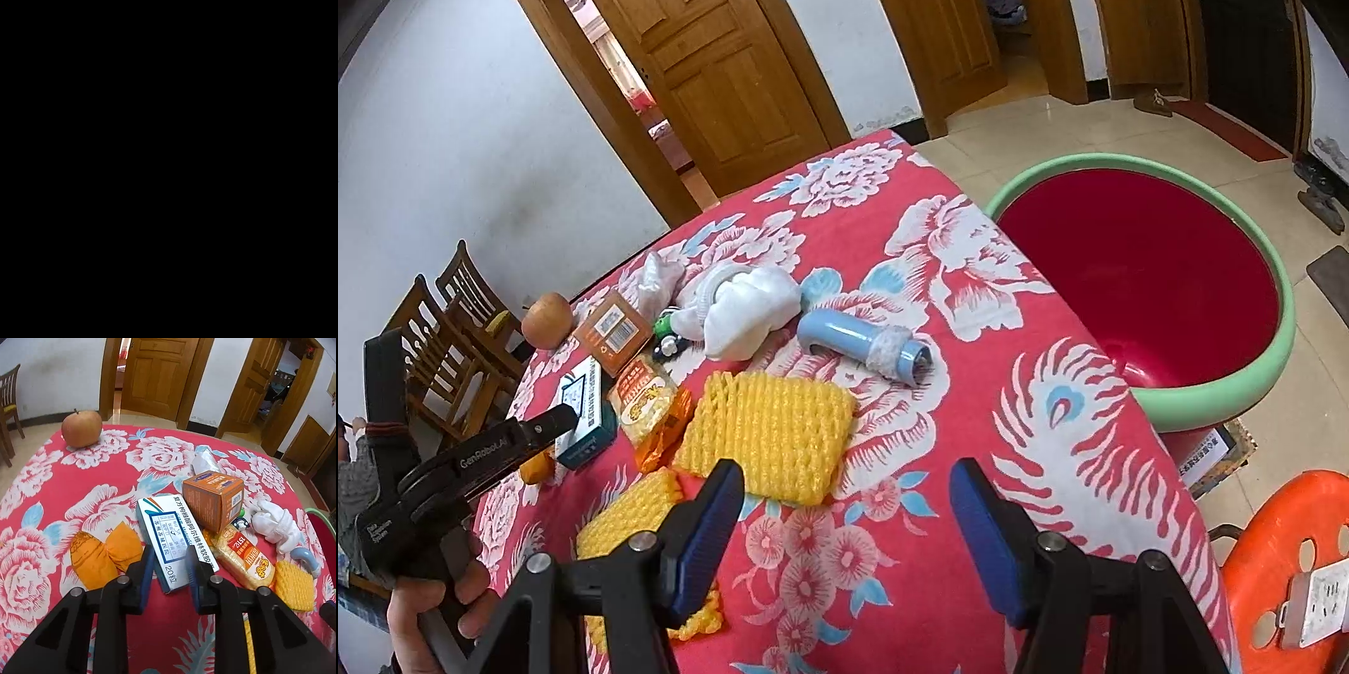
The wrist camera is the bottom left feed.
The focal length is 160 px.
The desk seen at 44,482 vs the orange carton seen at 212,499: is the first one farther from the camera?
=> yes
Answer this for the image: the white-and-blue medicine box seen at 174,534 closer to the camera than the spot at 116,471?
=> yes
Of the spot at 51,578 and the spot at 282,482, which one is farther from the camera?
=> the spot at 282,482
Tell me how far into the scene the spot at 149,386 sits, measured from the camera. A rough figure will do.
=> around 1497 mm
